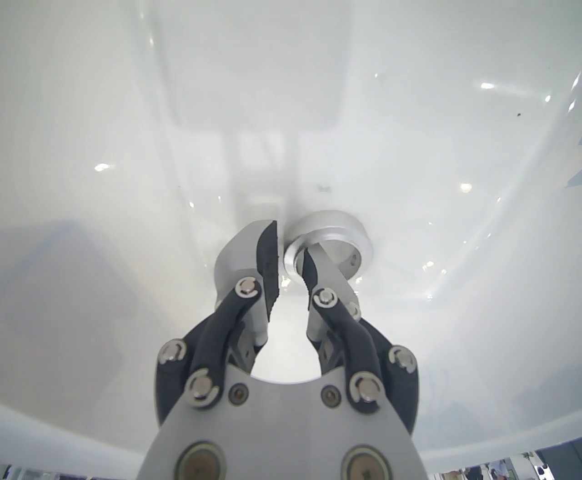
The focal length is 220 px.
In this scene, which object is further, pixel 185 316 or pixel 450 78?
pixel 185 316

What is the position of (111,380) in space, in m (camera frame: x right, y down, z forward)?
(-0.105, 0.084, 0.125)

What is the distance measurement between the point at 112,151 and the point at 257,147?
64mm

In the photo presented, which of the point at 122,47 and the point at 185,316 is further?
the point at 185,316

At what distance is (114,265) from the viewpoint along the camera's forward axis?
13.2cm

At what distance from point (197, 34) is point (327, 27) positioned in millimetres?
43

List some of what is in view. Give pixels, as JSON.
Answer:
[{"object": "silver metal ring", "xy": [347, 231]}]

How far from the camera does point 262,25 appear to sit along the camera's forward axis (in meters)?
0.07

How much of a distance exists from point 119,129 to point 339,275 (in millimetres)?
114

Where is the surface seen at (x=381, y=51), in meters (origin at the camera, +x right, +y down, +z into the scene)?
(0.033, -0.064, 0.069)

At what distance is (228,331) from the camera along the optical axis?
2.93 inches

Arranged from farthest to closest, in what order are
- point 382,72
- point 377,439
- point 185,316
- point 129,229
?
point 185,316, point 129,229, point 382,72, point 377,439

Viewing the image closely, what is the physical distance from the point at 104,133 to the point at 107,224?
0.164 ft

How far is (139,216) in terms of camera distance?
11.1 cm

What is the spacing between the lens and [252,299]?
8.5cm

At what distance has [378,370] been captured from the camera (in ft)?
0.21

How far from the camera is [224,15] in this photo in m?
0.06

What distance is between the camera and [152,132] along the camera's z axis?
8.6 centimetres
